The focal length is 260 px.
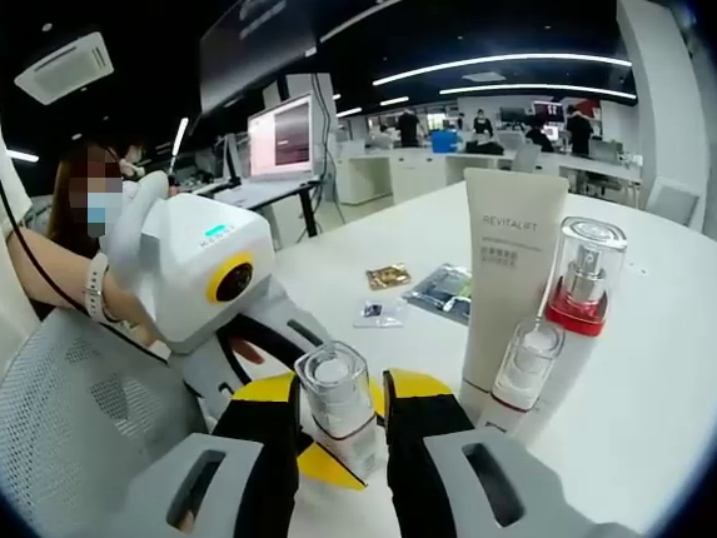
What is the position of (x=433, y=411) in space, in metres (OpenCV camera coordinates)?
(0.025, 0.046, 0.075)

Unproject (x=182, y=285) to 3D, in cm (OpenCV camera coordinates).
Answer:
(-6.9, 0.7, 8.8)

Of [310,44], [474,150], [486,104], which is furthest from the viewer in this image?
[486,104]

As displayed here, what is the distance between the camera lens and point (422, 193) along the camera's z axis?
2754 mm

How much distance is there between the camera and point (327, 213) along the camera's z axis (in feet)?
11.697

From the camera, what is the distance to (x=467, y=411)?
0.640ft

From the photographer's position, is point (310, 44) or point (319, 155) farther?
point (319, 155)

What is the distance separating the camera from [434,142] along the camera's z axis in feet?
8.298

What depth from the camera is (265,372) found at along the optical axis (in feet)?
0.881

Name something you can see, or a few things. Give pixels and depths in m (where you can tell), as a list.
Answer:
- short clear-capped bottle (527, 375)
- cream upright tube (509, 269): 0.133 m
- white worktop (685, 332)

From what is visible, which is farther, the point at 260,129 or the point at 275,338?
the point at 260,129

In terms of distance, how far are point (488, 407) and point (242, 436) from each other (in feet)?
0.436

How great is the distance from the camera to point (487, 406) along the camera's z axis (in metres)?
0.129

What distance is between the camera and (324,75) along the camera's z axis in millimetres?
3849

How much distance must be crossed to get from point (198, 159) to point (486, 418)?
482.9 cm

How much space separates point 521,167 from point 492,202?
2126mm

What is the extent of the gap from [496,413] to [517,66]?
18.034ft

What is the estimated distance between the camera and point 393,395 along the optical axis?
0.293 feet
